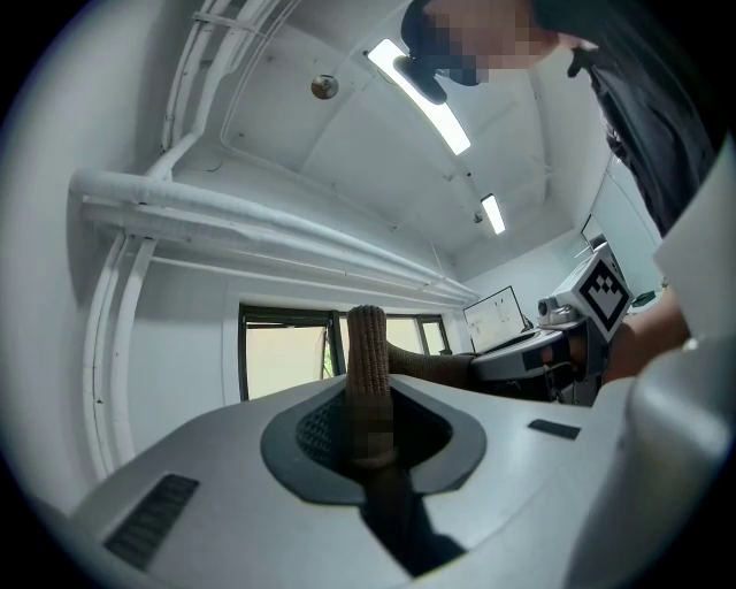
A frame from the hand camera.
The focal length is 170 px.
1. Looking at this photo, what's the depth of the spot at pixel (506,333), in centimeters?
About 210.7 cm.
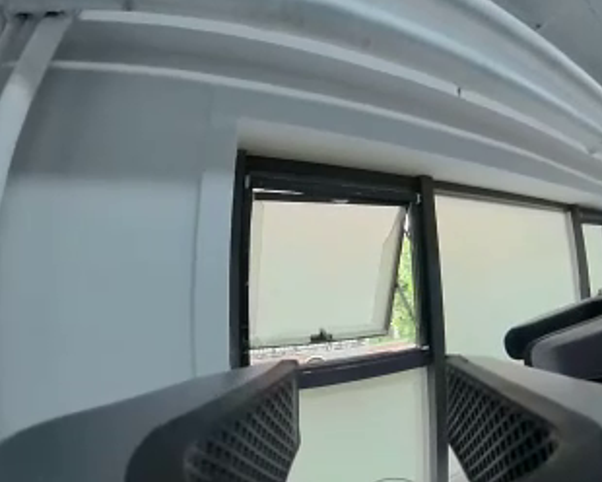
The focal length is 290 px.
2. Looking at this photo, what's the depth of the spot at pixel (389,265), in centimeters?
About 152.7 cm.
